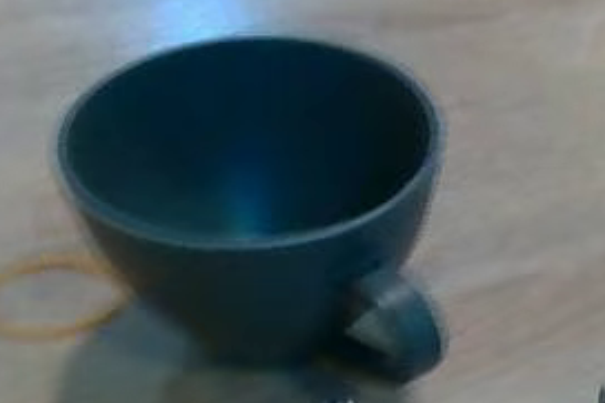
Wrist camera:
Measure the width of the dark cup seen at (250, 188) from the image. [centimeters] 8
